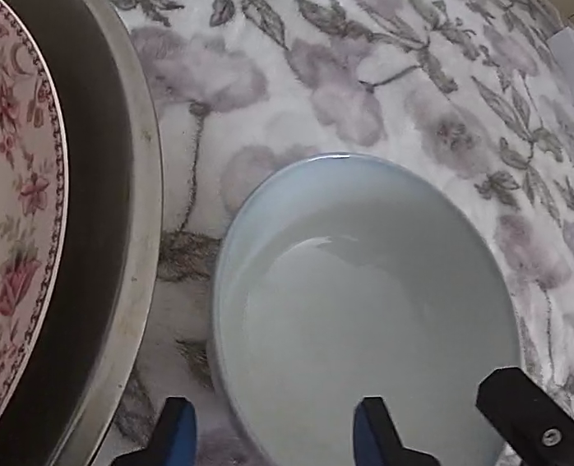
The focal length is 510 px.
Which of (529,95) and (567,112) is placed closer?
(529,95)

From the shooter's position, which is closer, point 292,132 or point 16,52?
point 16,52

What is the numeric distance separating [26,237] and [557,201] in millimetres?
319

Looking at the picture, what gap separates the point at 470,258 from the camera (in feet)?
0.57

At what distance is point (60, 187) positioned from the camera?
0.358ft

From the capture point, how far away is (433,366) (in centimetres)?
17.2

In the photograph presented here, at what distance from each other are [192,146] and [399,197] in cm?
8.2

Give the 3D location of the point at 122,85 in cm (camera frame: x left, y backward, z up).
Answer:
(4.3, -12.5, 4.0)

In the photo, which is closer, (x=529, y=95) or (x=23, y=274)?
(x=23, y=274)

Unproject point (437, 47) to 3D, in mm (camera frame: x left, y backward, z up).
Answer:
(-99, -306, 123)

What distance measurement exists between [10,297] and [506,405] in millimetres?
140

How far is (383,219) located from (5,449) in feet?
0.45

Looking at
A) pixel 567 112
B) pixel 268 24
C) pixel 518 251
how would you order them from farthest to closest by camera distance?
pixel 567 112 > pixel 518 251 > pixel 268 24

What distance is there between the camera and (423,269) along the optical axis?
179mm

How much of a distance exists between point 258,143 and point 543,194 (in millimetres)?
203

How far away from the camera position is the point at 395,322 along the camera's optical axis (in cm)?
17.7

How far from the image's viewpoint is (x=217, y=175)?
19.5 cm

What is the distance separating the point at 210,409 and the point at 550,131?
0.32 meters

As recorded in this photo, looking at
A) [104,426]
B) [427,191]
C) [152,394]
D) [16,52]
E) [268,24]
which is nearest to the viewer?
[104,426]

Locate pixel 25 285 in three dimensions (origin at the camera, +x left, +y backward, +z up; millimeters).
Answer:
(59, -103, -11)

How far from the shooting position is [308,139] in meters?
0.22

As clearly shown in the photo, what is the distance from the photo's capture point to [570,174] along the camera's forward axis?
0.34 metres

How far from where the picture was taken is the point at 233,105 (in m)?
0.21
